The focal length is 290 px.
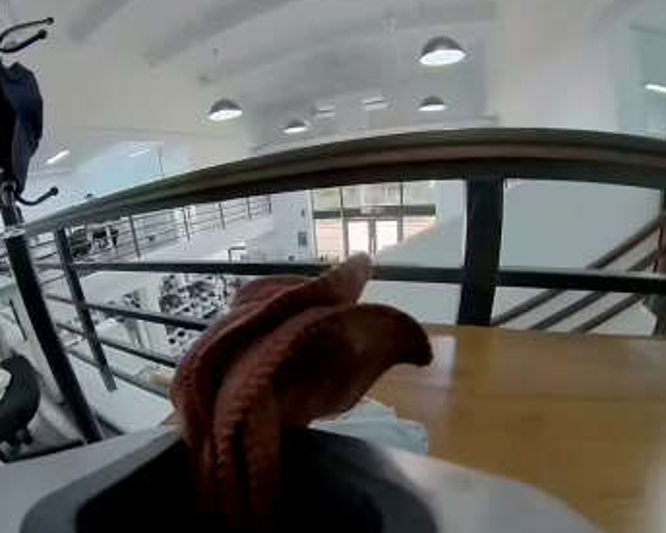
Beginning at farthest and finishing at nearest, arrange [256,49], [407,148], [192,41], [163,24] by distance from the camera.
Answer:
[256,49] > [192,41] > [163,24] > [407,148]

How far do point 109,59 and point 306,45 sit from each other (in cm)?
332.0

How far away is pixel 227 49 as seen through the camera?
400.0 cm

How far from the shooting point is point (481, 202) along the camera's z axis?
0.491 m

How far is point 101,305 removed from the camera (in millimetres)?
929

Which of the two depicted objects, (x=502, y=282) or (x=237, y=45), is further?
(x=237, y=45)

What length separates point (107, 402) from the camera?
39.68 inches

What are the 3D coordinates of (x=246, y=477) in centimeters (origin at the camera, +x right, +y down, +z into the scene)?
(-2.1, 6.3, 7.2)

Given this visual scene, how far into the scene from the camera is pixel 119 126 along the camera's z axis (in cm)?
384.9

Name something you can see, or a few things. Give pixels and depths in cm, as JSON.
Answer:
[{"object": "cloth", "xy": [264, 373], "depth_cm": 7.8}]

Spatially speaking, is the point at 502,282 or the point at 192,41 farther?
the point at 192,41

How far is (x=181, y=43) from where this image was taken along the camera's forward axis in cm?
354.5

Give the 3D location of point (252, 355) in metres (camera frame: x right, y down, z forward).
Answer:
(-0.023, 0.027, 0.083)

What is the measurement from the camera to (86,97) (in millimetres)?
3306

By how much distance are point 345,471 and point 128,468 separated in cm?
5.7

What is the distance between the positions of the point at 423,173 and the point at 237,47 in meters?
5.114

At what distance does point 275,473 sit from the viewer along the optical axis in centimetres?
7.6

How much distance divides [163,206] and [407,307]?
24.19 inches
